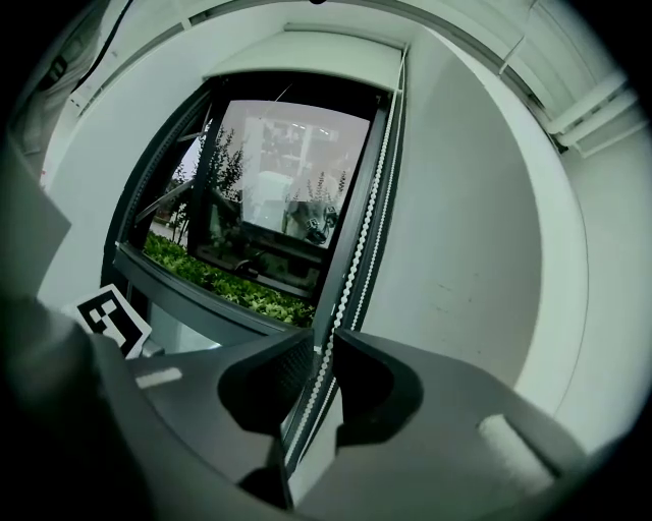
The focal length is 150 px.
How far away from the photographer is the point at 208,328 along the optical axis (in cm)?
27.1

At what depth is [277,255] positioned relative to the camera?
0.63m

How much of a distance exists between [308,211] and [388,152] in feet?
1.19

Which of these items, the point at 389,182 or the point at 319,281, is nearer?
the point at 389,182

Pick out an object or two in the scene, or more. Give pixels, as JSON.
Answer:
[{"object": "bead chain", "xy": [357, 255]}]

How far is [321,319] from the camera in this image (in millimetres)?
280

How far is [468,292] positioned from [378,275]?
0.17 meters

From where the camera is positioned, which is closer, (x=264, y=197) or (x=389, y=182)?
(x=389, y=182)

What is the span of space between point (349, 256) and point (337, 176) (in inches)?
15.01

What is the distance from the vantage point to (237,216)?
0.59 metres

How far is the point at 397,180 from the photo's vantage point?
279 millimetres

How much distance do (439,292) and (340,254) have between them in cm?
20.0

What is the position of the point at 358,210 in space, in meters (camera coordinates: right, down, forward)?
(0.062, -0.096, 0.306)

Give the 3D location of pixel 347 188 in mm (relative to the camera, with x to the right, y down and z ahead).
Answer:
(74, -255, 545)

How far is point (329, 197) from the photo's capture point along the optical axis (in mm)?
558

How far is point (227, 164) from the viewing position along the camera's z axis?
1.707 ft

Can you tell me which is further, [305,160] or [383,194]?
[305,160]

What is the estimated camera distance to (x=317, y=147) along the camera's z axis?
0.50 meters
